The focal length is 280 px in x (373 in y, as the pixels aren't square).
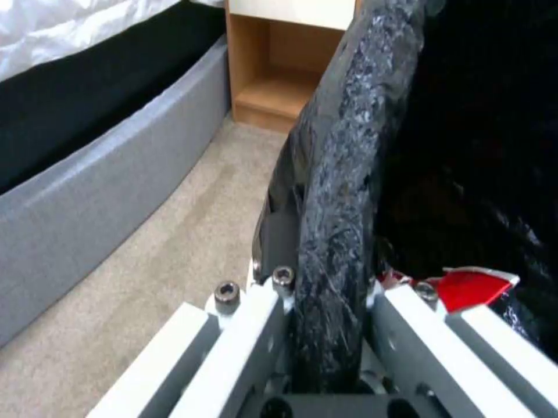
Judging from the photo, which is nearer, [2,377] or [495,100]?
[495,100]

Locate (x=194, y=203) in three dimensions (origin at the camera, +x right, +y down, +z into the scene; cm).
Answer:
(-21.5, -0.7, 72.9)

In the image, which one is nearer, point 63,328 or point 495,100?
point 495,100

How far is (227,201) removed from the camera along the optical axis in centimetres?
73.7

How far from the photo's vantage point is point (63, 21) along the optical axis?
1.484ft

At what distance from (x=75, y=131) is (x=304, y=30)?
809mm

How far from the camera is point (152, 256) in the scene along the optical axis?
24.49 inches

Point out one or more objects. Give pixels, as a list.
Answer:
- red carton (471, 284)

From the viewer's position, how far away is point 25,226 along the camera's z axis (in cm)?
46.6

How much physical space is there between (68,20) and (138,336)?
41.9 cm

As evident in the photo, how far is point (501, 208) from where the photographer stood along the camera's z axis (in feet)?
0.73

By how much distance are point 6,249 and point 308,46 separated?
0.98m

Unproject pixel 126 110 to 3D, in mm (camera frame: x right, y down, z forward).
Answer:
(-343, -164, 635)

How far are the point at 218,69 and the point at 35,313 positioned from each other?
653mm

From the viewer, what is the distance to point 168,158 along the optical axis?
71.1cm

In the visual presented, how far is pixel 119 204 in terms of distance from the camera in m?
0.61

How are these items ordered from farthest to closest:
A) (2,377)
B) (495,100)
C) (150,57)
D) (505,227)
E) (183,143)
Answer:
(183,143)
(150,57)
(2,377)
(505,227)
(495,100)

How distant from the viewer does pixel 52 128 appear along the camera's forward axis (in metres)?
0.50
